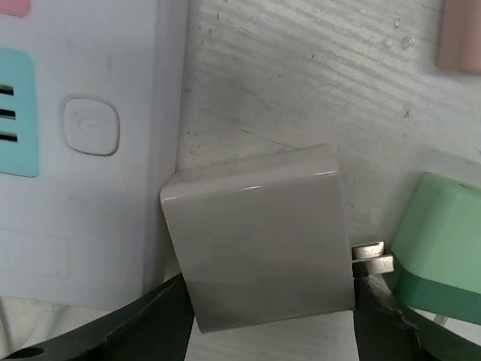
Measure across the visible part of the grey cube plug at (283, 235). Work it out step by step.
Physical size ≈ 5.5 cm
Edge pixels: (176, 252), (345, 226)
Apparent size = √((345 - 176)² + (252 - 226)²) = 171 px
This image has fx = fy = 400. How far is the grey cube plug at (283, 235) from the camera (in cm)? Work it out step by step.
Depth = focal length · physical size / apparent size = 400 · 5.5 / 171 = 12.9 cm
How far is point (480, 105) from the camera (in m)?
0.140
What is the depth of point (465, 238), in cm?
13.1
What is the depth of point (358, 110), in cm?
13.9
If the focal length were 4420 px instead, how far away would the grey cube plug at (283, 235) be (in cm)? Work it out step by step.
Depth = focal length · physical size / apparent size = 4420 · 5.5 / 171 = 142.2 cm
